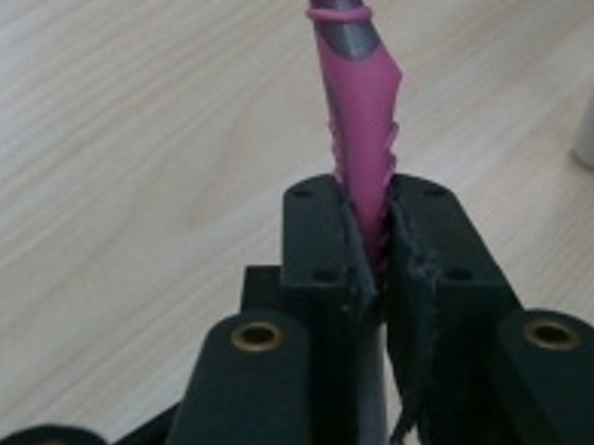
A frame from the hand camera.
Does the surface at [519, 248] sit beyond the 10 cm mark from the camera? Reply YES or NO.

YES

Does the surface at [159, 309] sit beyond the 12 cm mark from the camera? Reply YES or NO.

YES

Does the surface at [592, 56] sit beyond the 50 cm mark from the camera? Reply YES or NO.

NO

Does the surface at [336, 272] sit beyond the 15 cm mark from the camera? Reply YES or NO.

NO

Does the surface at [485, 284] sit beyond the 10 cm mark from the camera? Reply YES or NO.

NO

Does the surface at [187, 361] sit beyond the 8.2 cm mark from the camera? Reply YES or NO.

YES

